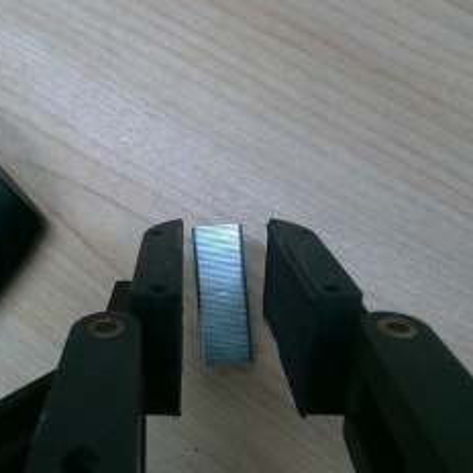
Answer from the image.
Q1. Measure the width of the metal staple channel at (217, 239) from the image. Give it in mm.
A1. 10

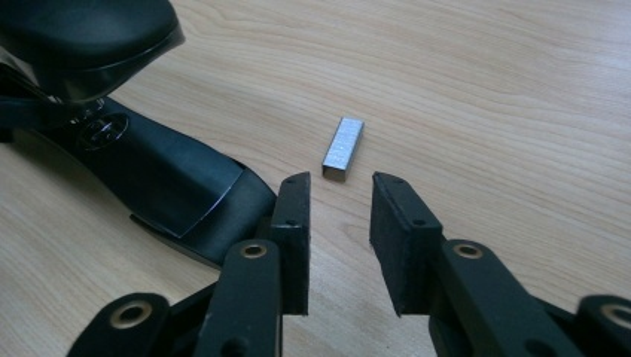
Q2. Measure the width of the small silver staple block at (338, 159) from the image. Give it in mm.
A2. 13

